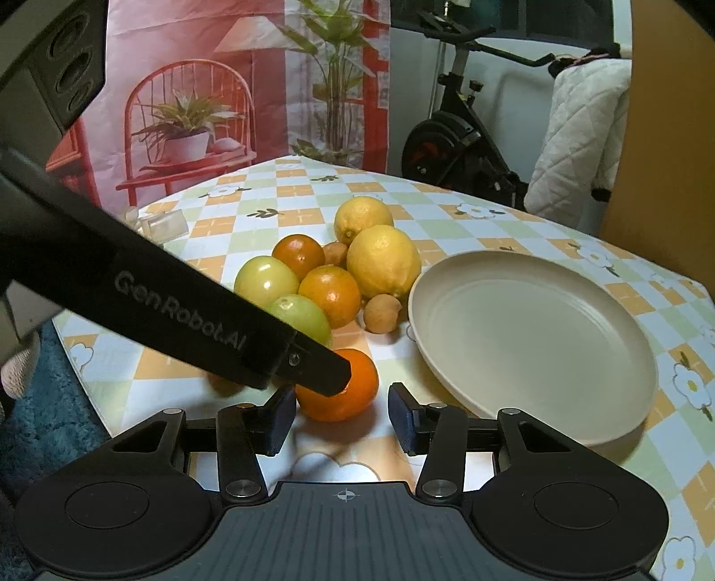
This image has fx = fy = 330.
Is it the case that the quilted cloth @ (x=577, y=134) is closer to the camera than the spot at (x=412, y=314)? nope
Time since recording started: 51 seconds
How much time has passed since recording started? 51 seconds
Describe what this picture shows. A black gripper reaches toward a small orange fruit on a table with a checkered floral cover, with other round fruits, a few brown nuts and a pale plate nearby, and an exercise bike in the background.
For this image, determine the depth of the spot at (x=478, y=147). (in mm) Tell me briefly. About 1049 millimeters from the camera.
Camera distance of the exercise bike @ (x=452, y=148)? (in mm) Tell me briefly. Around 1124 millimeters.
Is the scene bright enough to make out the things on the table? Yes, the table is well lit and the things on it are easy to make out.
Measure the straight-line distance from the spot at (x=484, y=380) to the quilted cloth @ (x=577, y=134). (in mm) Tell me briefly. Approximately 725 millimeters.
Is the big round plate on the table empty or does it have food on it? The plate is empty.
